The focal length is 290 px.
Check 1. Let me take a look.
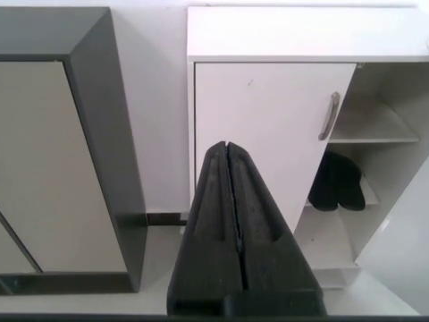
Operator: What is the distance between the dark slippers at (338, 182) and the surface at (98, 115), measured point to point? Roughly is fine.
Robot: 0.57 m
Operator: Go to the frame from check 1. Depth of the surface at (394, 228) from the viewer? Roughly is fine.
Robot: 0.66 m
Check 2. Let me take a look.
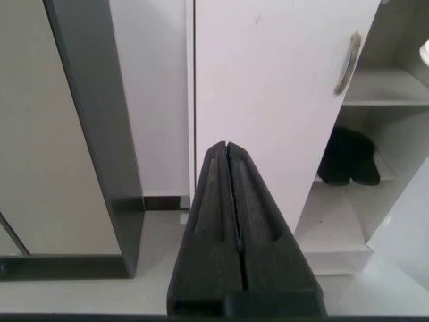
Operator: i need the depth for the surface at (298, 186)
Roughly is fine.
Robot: 0.57 m
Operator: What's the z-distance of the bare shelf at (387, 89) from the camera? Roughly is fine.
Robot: 0.54 m
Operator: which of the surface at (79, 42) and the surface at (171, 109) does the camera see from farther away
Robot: the surface at (171, 109)
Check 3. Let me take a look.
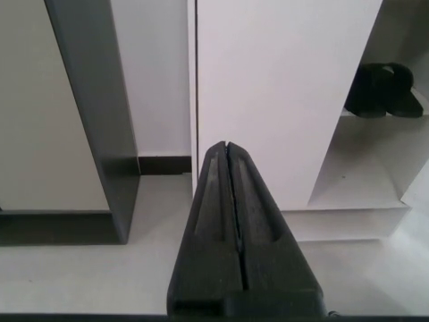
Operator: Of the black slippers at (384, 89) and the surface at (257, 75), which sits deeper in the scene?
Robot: the black slippers at (384, 89)
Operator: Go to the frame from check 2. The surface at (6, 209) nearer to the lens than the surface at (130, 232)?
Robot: yes
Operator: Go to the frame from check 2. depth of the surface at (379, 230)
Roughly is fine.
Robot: 0.70 m
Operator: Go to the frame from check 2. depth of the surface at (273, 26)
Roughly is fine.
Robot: 0.37 m
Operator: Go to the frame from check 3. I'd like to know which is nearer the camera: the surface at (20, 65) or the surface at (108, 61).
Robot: the surface at (20, 65)
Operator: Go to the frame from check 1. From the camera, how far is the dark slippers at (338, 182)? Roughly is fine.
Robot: 0.73 m
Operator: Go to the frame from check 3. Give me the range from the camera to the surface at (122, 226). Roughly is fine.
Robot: 0.63 m
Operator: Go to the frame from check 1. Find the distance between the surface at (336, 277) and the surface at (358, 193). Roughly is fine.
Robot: 0.30 m
